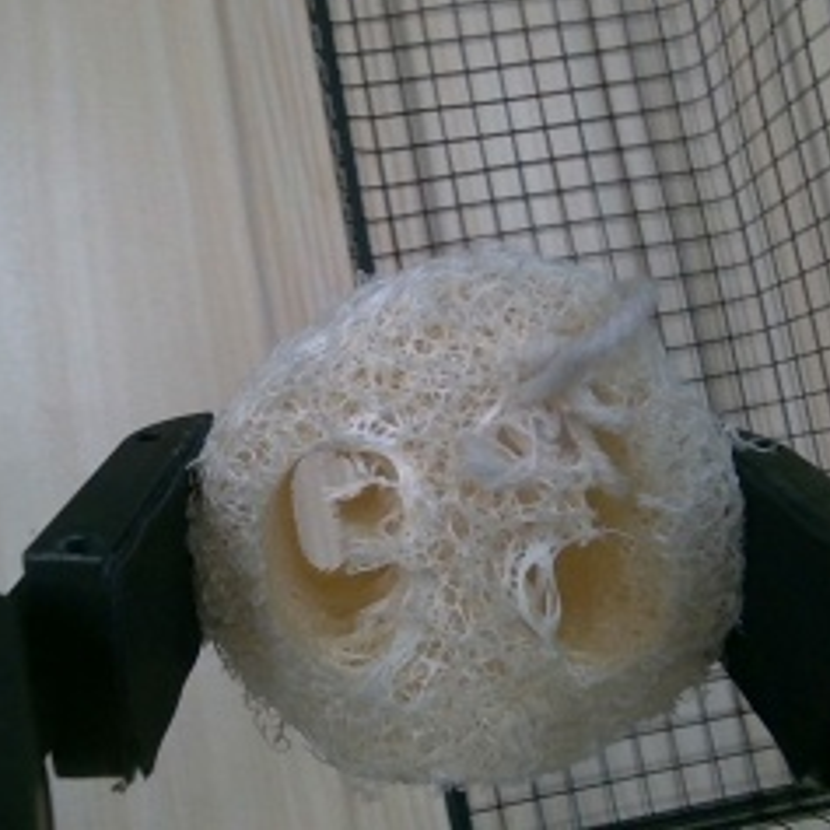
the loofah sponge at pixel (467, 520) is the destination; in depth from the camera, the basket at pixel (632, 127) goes closer
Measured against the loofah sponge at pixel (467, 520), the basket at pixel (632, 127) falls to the right in the image.
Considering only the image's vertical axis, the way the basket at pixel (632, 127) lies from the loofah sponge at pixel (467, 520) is up.
